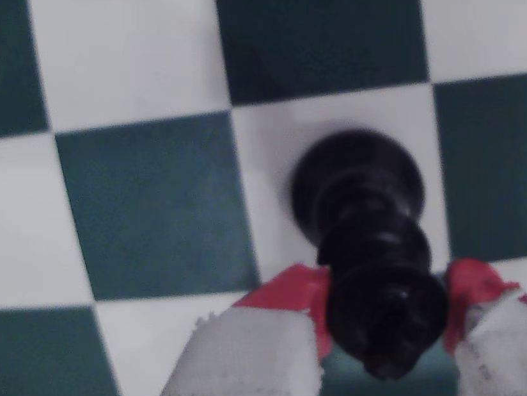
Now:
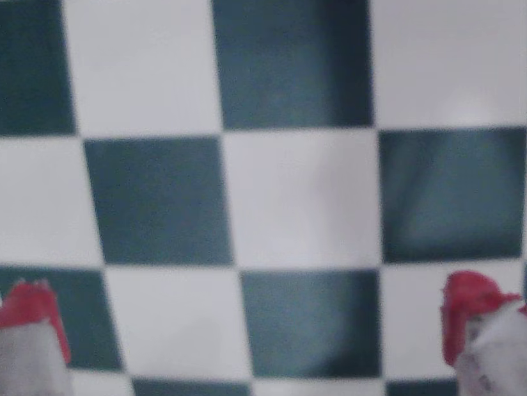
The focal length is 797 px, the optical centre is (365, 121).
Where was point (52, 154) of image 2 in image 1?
out of view
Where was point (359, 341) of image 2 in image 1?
out of view
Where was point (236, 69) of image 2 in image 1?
[100, 234]
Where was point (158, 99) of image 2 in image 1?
[26, 269]
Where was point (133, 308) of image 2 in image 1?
out of view
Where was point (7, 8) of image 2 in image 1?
out of view
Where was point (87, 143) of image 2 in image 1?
out of view
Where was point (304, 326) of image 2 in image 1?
out of view
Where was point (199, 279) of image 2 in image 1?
out of view
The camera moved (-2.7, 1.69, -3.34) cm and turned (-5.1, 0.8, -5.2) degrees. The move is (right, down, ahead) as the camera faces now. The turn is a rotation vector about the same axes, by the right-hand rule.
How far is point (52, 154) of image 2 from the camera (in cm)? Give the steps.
In image 1: out of view, so can't triangulate
Estimated depth ≈ 19.4 cm
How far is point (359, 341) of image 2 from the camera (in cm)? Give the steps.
In image 1: out of view, so can't triangulate
Estimated depth ≈ 21.2 cm
